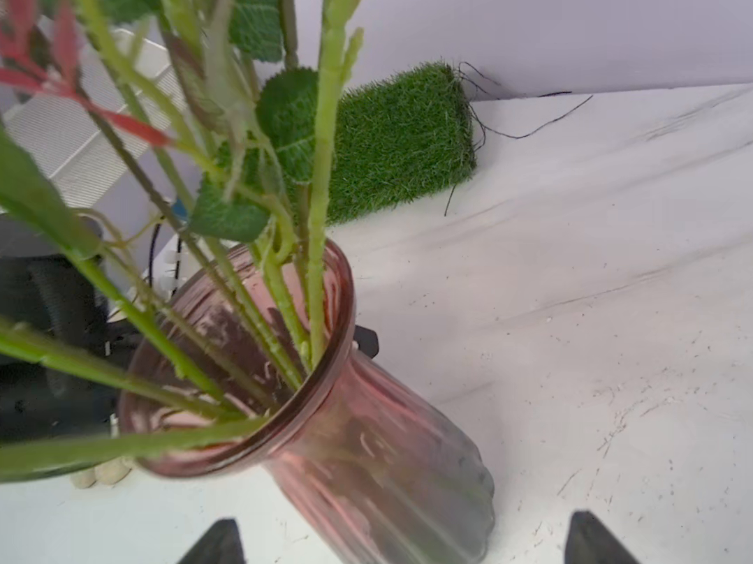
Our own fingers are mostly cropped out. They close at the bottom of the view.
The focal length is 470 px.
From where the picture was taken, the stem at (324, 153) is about 13.8 centimetres away.
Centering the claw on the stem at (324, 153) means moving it 2.3 centimetres to the left and 5.6 centimetres up.
